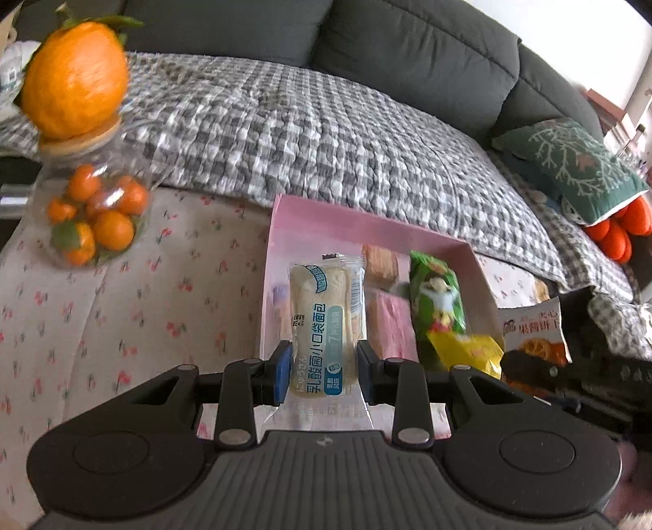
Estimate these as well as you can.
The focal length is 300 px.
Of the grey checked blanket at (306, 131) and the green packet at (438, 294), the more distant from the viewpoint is the grey checked blanket.
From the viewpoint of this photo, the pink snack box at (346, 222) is 32.5 cm away.
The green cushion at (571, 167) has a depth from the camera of 52.1 cm.
